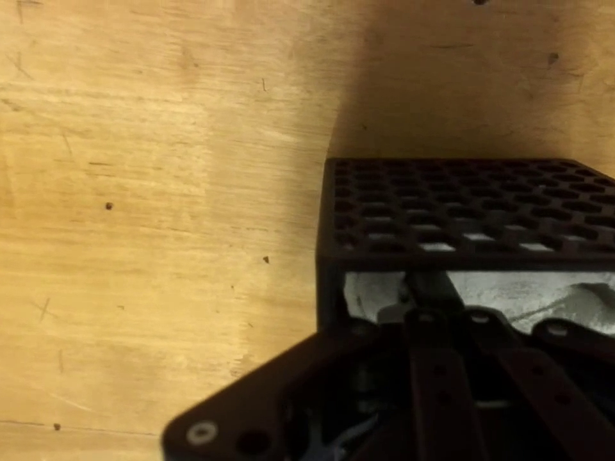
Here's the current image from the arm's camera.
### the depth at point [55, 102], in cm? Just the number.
25.7

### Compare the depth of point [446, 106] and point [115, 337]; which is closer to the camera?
point [446, 106]

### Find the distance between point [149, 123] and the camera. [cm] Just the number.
25.8

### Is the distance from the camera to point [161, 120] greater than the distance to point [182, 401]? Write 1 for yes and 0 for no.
0

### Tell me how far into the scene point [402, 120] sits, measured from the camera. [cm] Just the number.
24.9

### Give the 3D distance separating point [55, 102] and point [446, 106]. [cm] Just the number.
20.6

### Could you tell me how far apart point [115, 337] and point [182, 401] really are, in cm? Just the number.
6.3

